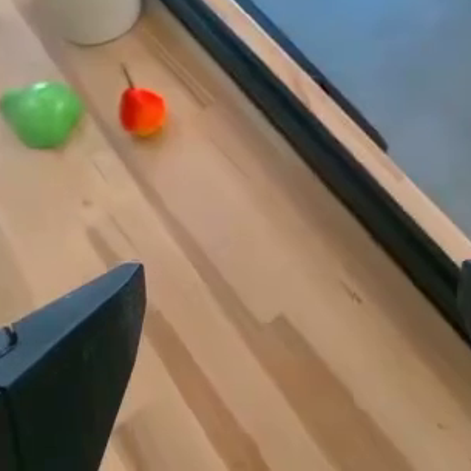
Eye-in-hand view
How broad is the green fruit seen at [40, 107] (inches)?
2.2 inches

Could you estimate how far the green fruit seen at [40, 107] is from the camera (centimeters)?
33.9 centimeters

